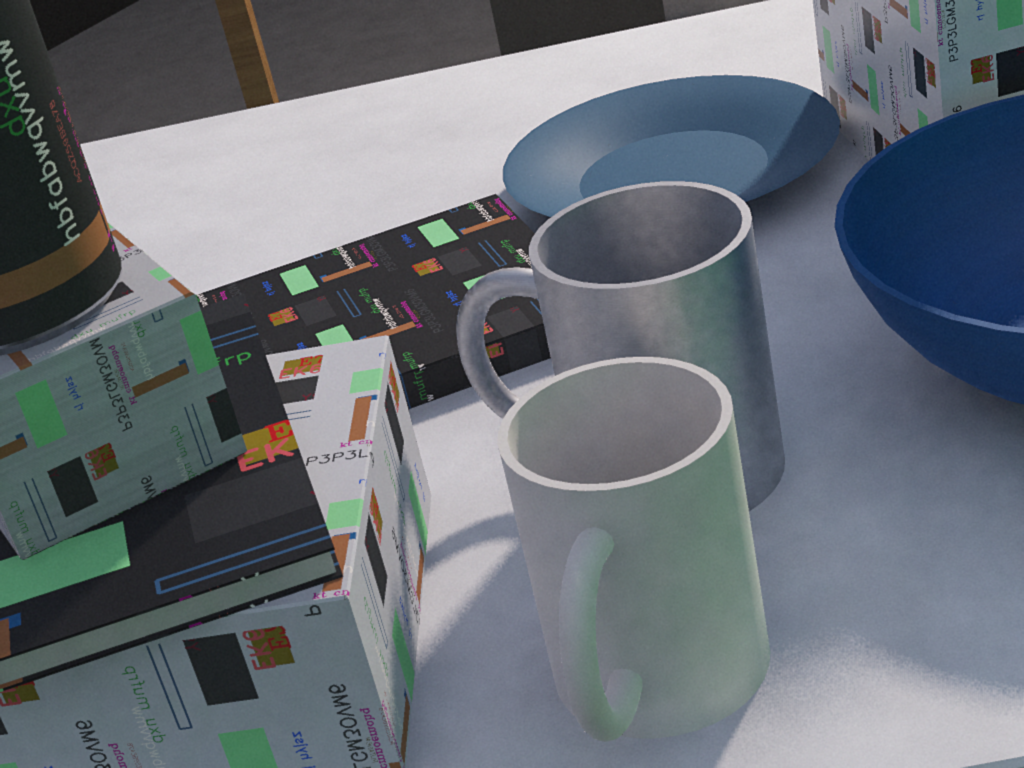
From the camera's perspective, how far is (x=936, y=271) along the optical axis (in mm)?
677

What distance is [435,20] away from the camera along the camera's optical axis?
3772mm

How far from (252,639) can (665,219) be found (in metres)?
0.221

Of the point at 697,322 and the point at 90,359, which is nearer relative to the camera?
the point at 90,359

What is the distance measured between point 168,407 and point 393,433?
9.6 cm

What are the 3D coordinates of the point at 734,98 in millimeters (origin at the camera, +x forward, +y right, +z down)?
(878, 113, -145)

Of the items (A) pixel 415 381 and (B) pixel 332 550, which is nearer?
(B) pixel 332 550

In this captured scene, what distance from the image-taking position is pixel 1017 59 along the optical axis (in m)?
0.698

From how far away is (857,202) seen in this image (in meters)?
0.657

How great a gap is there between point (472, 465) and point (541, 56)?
42.3cm

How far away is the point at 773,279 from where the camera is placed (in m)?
0.739

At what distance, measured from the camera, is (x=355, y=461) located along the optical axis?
0.545 m

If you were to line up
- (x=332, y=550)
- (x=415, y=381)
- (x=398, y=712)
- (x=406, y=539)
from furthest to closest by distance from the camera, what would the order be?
(x=415, y=381) → (x=406, y=539) → (x=398, y=712) → (x=332, y=550)

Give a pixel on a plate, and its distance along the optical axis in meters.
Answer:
(674,140), 0.871 meters

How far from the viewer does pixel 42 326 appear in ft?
1.626

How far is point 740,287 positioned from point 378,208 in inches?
13.79

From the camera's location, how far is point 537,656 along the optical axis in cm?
56.0

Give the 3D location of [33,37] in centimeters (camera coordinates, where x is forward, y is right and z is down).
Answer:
(47.9, -13.3, -9.6)
